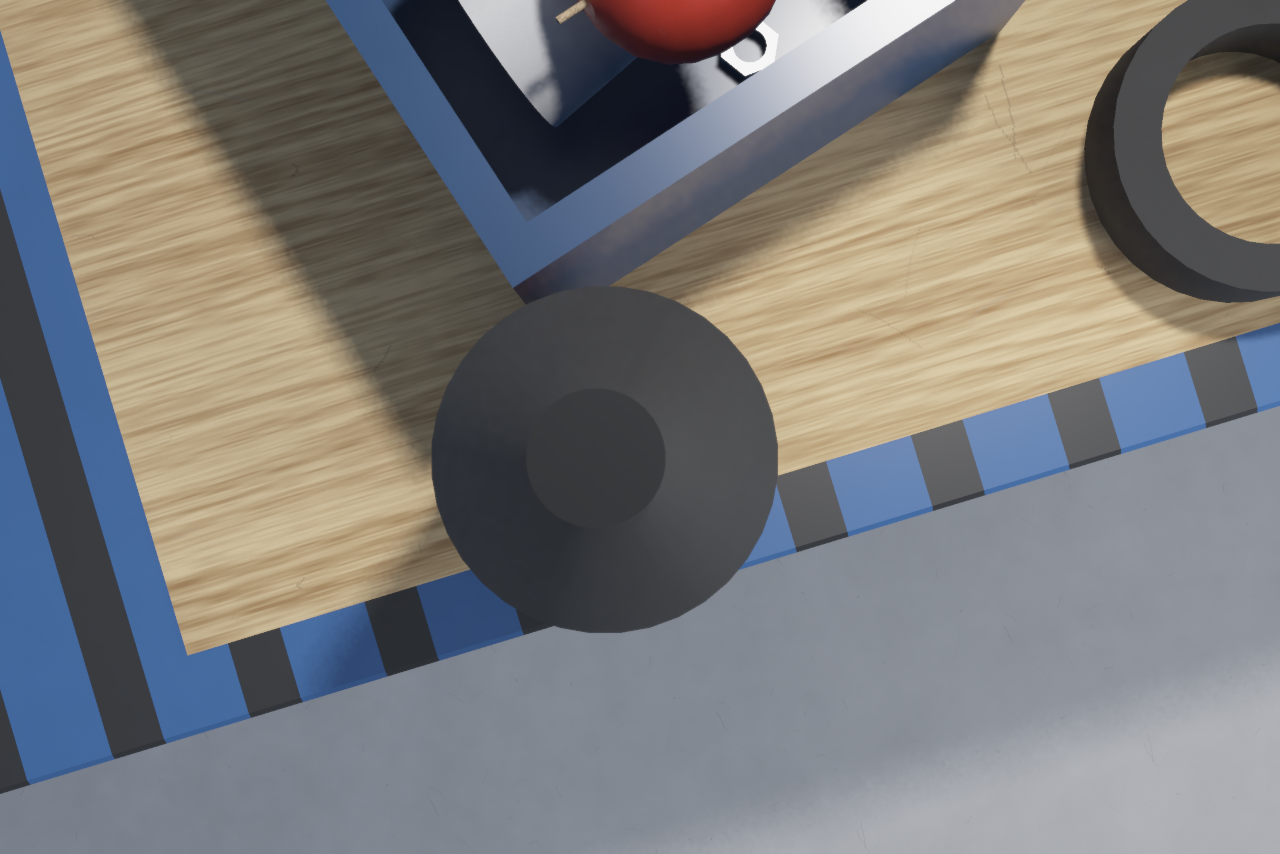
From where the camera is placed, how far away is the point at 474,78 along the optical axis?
0.749 metres

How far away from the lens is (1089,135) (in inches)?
29.27

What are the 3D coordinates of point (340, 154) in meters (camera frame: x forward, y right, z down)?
(0.752, -0.110, -0.100)

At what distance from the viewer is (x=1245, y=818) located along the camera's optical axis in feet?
5.204

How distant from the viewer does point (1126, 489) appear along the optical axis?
159.2 cm

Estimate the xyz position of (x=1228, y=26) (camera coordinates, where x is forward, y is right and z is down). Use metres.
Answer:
(0.703, 0.202, -0.138)

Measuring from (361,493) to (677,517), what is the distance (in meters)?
0.295

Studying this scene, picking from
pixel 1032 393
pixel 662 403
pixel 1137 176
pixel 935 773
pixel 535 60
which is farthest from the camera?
pixel 935 773

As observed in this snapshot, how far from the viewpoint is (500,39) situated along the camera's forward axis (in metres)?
0.652

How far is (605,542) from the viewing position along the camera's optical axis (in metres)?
0.470

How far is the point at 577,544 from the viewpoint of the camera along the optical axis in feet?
1.549

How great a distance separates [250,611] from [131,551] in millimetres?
49

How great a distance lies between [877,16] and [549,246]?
0.374ft

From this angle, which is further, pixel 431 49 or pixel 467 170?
pixel 431 49

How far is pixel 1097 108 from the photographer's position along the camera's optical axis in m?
0.738

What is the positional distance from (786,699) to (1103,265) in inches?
34.84

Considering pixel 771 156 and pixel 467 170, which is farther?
pixel 771 156
